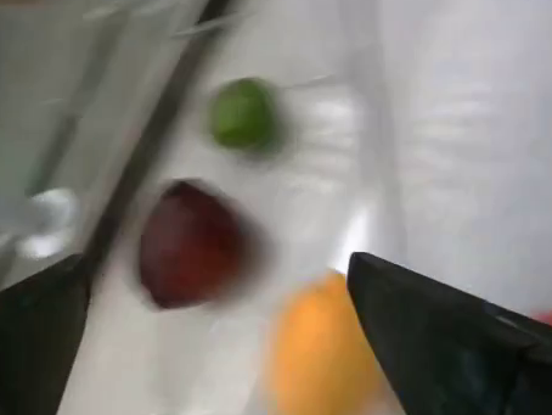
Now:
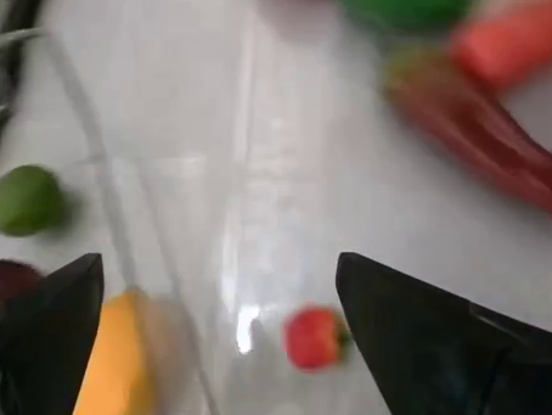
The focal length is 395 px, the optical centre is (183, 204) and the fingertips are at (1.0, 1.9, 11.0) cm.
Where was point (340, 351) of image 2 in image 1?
out of view
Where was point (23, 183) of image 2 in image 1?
[239, 99]
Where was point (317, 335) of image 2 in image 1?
out of view
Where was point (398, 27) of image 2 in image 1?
out of view
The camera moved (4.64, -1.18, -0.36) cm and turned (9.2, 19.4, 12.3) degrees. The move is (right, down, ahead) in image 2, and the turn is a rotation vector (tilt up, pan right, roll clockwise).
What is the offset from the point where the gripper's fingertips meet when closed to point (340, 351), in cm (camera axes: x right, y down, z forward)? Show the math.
Same point in image 1: out of view, so can't triangulate
Depth by eye ~ 18.7 cm
Right of the camera = (x - centre x) * depth / focal length = (340 - 183) * 18.7 / 395 = 7.4 cm
Down from the camera = (y - centre y) * depth / focal length = (351 - 204) * 18.7 / 395 = 7.0 cm
From the fingertips = (right, down, depth) - fingertips = (7.4, 7.0, 18.7) - (1.0, 1.9, 11.0) = (6.4, 5.1, 7.7) cm
Is that point where the fingertips would close? no
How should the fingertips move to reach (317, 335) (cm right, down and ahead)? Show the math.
Same point in image 1: out of view, so can't triangulate
Depth by eye ~ 18.5 cm
Right of the camera = (x - centre x) * depth / focal length = (317 - 183) * 18.5 / 395 = 6.3 cm
Down from the camera = (y - centre y) * depth / focal length = (335 - 204) * 18.5 / 395 = 6.1 cm
From the fingertips = (right, down, depth) - fingertips = (6.3, 6.1, 18.5) - (1.0, 1.9, 11.0) = (5.3, 4.2, 7.5) cm
Is that point where the fingertips would close? no
